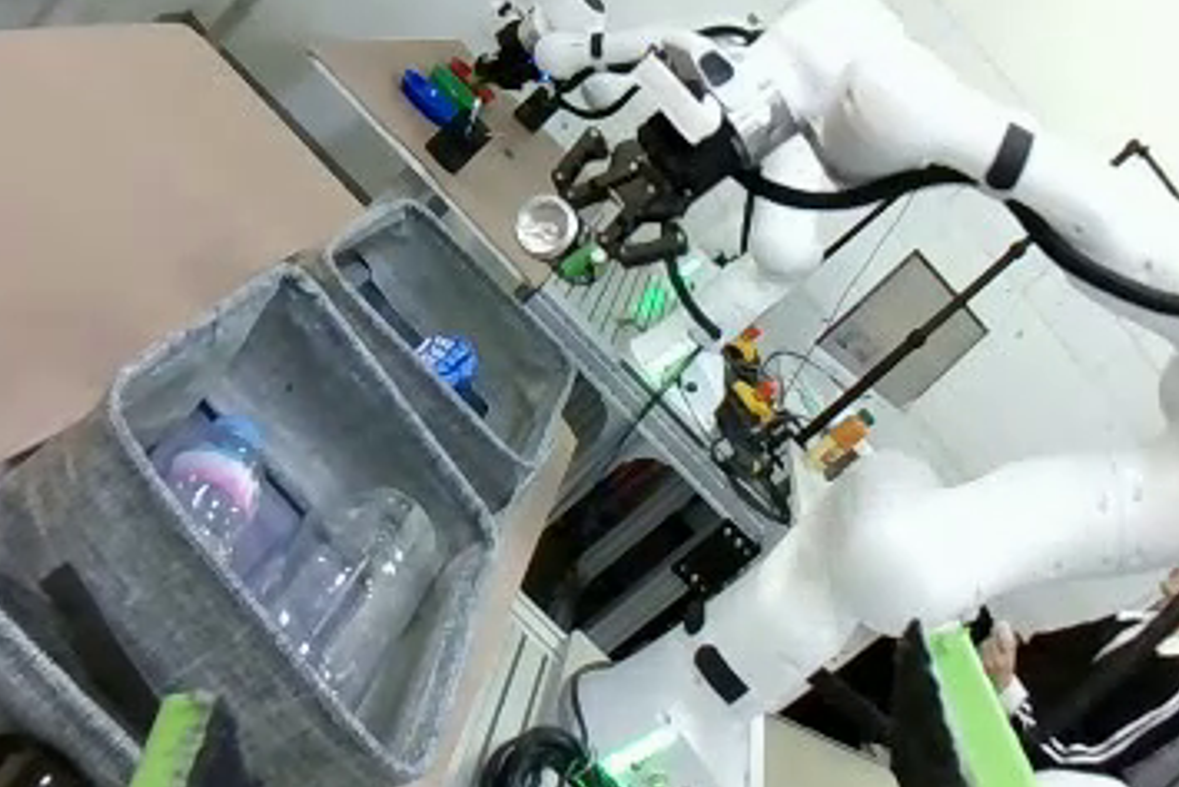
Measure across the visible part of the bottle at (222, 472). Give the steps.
Actual span ≈ 5.2 cm
Edges: (194, 441), (254, 508)
Apparent span = √((254 − 194)² + (508 − 441)²) = 90 px
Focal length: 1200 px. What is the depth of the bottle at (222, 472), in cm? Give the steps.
Distance = focal length × actual span / apparent span = 1200 × 5.2 / 90 = 69.3 cm
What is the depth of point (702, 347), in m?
2.142
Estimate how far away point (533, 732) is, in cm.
99.6
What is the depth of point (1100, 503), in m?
0.871
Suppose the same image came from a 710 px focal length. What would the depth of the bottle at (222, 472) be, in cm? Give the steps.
Distance = focal length × actual span / apparent span = 710 × 5.2 / 90 = 41.0 cm
